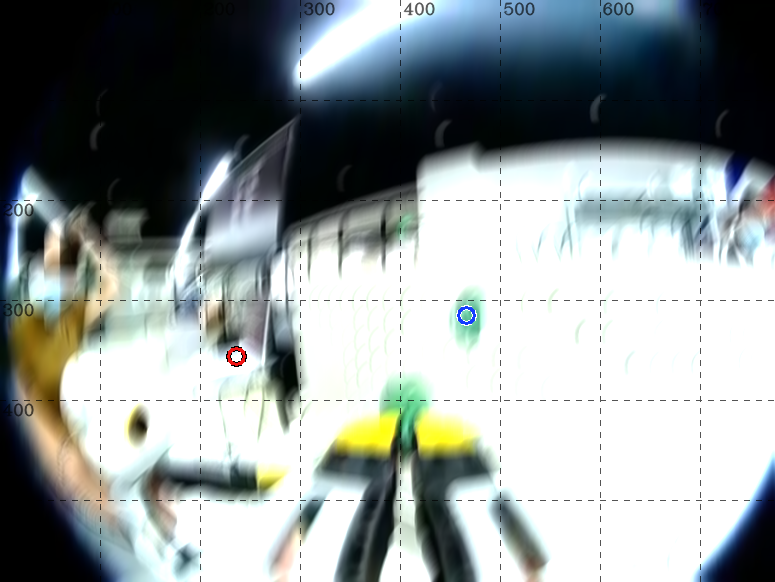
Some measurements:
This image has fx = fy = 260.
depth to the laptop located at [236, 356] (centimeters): 76.6
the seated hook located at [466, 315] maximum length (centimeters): 4.6
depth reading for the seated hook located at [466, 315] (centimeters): 24.0
